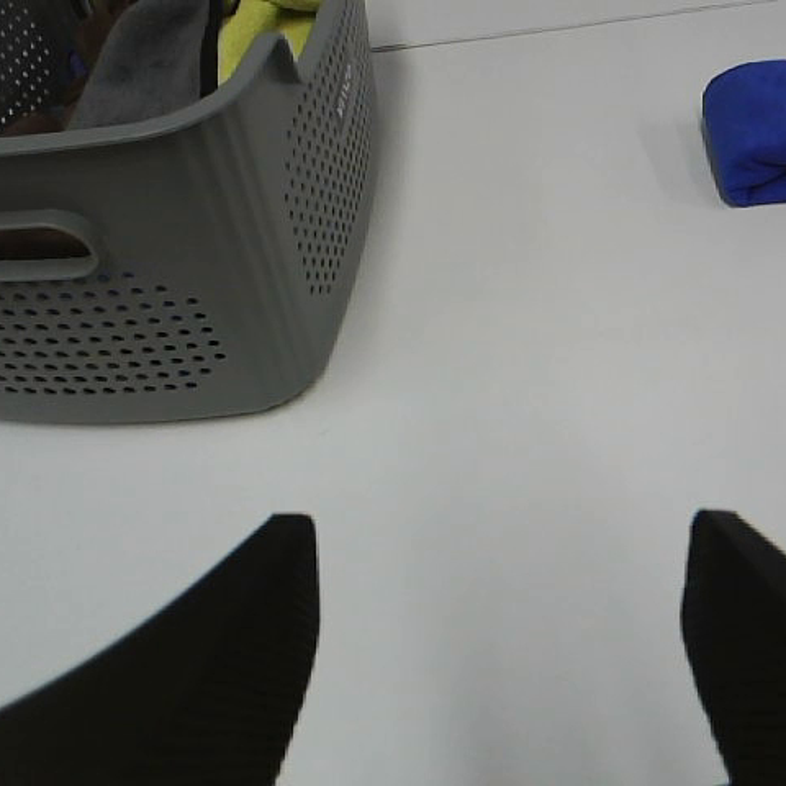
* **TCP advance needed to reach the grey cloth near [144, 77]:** 39cm.
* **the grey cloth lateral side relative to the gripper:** Left.
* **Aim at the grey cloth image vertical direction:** Up.
